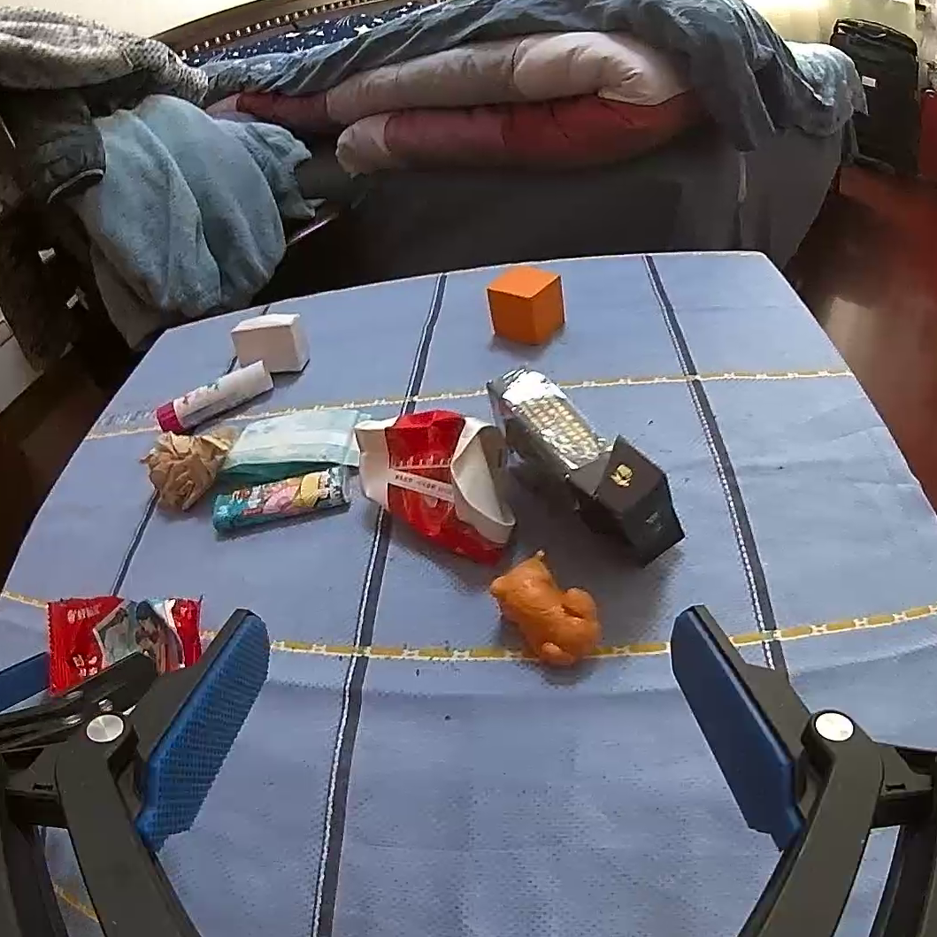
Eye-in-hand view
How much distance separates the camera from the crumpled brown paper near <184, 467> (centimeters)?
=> Maybe 28.3 centimeters.
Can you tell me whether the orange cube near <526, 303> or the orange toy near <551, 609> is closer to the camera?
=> The closer one is the orange toy.
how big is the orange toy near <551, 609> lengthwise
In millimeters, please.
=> around 44 millimeters
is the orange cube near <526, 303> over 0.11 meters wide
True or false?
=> False.
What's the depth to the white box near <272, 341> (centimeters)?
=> 35.4 centimeters or so.
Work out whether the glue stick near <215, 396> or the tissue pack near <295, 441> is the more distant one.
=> the glue stick
